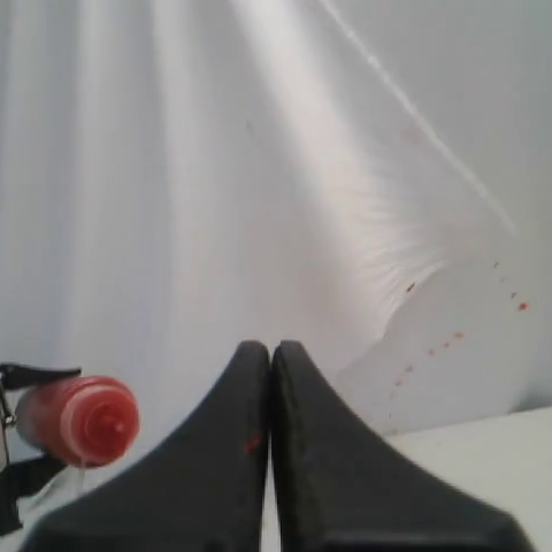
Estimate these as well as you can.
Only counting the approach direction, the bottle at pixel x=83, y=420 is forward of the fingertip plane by 0.275 m.
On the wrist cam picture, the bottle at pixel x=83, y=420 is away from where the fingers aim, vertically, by 0.206 m down.
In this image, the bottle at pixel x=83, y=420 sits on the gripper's left.
